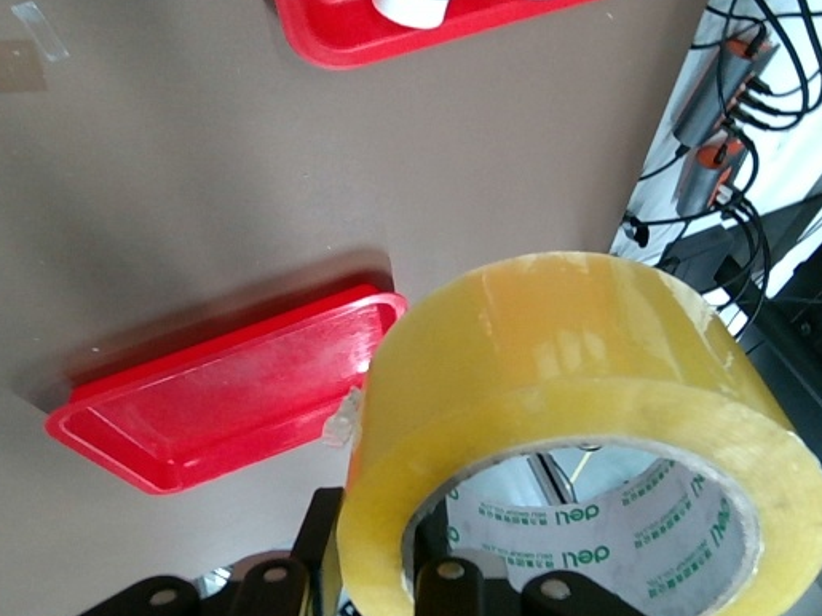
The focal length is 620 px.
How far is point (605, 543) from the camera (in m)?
0.172
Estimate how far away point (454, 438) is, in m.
0.114
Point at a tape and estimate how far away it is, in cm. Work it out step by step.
Pixel: (549, 350)
Opposite edges: (356, 444), (815, 459)
Size in the image = sqrt((815 - 356)^2 + (459 - 444)^2) = 459 px
True size: about 8.9 cm
Depth = focal length * true size / size in the image = 620 * 8.9 / 459 = 12.0 cm
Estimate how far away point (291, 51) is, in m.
0.366
